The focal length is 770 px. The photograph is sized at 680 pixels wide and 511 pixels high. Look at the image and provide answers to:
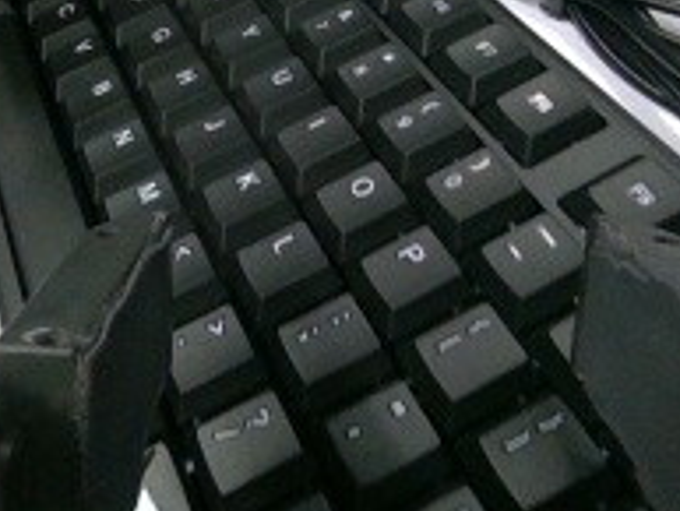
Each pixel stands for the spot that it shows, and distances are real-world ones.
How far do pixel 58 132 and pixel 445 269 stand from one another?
0.331 feet

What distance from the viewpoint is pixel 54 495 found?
0.223 ft

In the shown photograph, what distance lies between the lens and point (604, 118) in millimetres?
152

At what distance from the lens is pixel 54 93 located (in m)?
0.188

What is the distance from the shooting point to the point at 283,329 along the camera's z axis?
0.134 m

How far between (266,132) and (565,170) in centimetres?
6.3

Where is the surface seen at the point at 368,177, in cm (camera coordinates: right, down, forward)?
(0.5, -1.5, 14.9)

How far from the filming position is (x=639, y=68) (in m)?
0.177

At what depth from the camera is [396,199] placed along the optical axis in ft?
0.477

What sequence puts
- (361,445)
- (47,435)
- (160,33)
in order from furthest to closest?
(160,33), (361,445), (47,435)

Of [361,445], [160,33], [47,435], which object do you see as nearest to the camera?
[47,435]

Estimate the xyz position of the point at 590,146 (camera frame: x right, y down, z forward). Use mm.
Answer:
(48, -21, 149)

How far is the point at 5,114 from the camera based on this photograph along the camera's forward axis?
0.597ft

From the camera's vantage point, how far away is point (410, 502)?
118mm

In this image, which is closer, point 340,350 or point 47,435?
point 47,435

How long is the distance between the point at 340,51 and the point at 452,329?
7.7 cm

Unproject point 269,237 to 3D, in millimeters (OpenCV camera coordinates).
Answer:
(-14, -3, 145)

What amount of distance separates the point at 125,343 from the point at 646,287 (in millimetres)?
52

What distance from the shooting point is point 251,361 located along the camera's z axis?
0.131 meters

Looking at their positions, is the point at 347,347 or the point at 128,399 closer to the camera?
the point at 128,399

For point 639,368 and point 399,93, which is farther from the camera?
point 399,93

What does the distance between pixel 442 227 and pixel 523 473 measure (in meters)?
0.048

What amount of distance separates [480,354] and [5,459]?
0.080 meters
